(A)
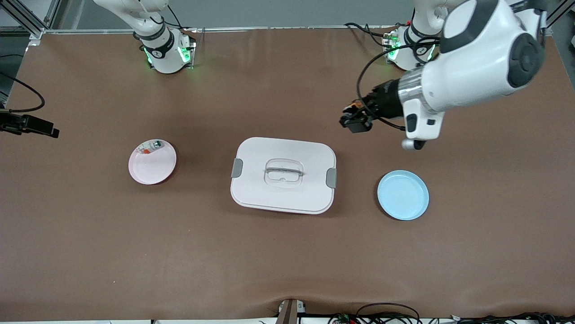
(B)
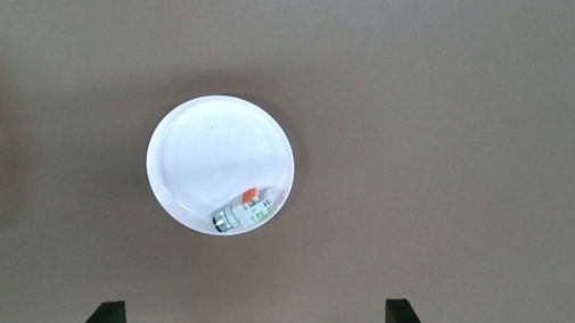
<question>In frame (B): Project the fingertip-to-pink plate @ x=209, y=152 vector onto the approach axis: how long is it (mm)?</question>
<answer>401 millimeters</answer>
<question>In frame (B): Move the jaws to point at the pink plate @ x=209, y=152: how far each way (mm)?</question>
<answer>left: 82 millimeters, up: 8 millimeters</answer>
